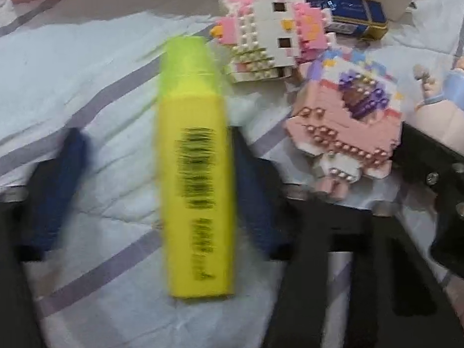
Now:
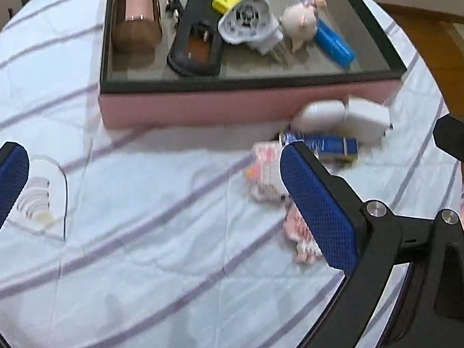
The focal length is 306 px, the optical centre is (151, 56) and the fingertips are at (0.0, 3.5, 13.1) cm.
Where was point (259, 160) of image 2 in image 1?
[231, 13]
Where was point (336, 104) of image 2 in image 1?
out of view
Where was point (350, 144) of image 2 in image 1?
[374, 10]
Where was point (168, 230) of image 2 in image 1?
[83, 139]
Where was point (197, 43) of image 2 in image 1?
out of view
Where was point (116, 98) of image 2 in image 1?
out of view
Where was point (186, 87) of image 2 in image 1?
out of view
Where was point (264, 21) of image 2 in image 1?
out of view
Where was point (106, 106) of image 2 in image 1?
out of view
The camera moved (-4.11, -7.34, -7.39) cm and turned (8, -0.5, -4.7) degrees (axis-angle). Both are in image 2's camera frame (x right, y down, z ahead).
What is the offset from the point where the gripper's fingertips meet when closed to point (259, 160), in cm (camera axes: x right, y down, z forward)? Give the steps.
Same point in image 1: (231, 13)
Lens distortion: too large to triangulate
Estimated depth ≈ 20.3 cm
Right of the camera ≈ 7.9 cm
Down from the camera ≈ 7.6 cm
From the fingertips = (right, down, depth) − fingertips = (7.9, 7.6, 20.3) − (0.0, 3.5, 13.1) = (7.9, 4.1, 7.2) cm
Would closing now pinch that exact spot? no
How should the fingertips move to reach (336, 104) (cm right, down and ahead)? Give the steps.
Same point in image 1: out of view, so can't triangulate
Estimated depth ≈ 21.7 cm
Right of the camera ≈ 15.4 cm
Down from the camera ≈ 3.9 cm
From the fingertips = (right, down, depth) − fingertips = (15.4, 3.9, 21.7) − (0.0, 3.5, 13.1) = (15.4, 0.4, 8.6) cm
Would closing now pinch that exact spot? no
